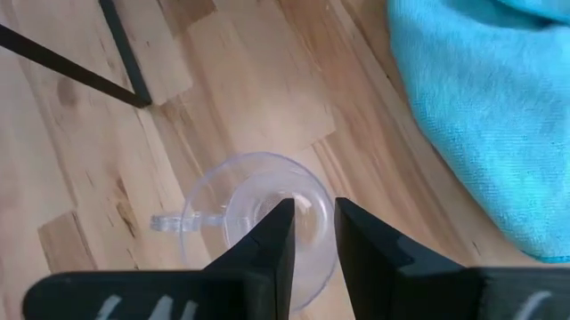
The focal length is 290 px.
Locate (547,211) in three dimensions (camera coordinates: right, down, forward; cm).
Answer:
(14.8, 2.9, 16.4)

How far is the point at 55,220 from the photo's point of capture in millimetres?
241

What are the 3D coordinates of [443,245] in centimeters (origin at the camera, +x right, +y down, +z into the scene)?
(10.1, 5.6, 19.0)

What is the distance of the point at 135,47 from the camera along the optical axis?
0.817 ft

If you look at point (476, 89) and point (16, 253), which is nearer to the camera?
point (476, 89)

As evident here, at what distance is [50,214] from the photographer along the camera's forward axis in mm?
243

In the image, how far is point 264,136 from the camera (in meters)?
0.219

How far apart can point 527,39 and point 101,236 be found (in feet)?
1.077

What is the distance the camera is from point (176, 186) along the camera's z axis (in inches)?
8.93

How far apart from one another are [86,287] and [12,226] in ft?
1.005

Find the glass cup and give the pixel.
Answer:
(254, 218)

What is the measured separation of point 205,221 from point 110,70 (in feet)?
0.521

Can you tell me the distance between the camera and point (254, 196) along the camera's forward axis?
21.8 centimetres

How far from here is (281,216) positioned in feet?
0.284

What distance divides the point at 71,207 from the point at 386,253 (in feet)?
0.891

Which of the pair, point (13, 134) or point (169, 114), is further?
point (13, 134)

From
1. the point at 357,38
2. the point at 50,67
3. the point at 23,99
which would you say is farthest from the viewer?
the point at 23,99

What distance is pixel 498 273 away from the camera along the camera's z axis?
35 mm
